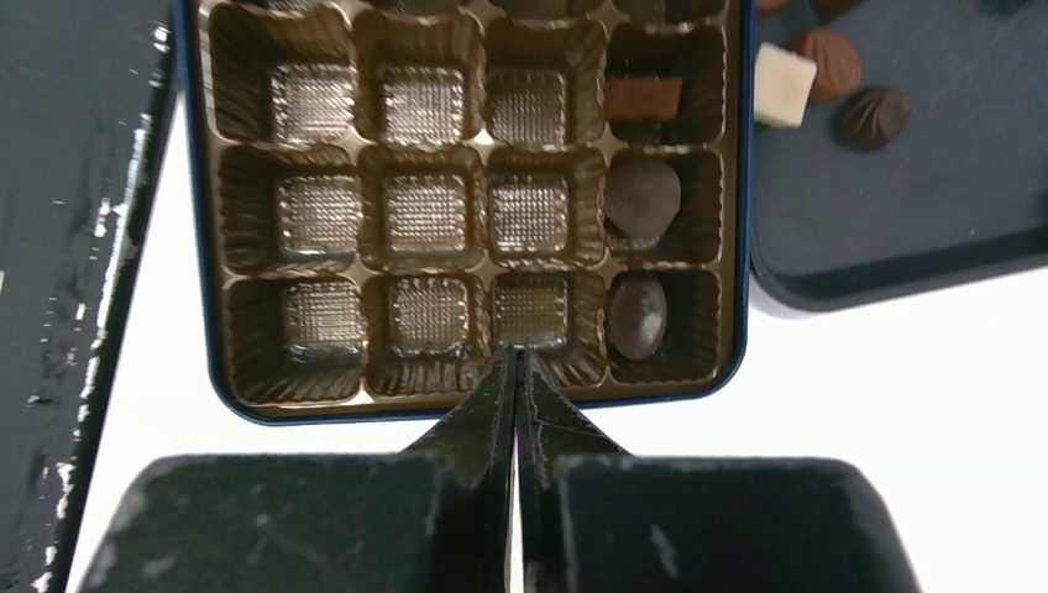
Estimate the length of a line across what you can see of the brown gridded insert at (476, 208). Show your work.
Physical size ≈ 17.6 cm
Edges: (209, 208), (735, 208)
Size in the image = 735 - 209 = 526 px
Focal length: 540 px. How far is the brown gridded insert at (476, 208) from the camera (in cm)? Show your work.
Distance = focal length * physical size / size in the image = 540 * 17.6 / 526 = 18.1 cm
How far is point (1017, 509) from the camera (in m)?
0.285
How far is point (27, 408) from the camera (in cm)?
21.2
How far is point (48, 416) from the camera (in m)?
0.214
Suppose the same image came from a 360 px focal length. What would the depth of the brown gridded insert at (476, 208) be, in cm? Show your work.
Distance = focal length * physical size / size in the image = 360 * 17.6 / 526 = 12.0 cm
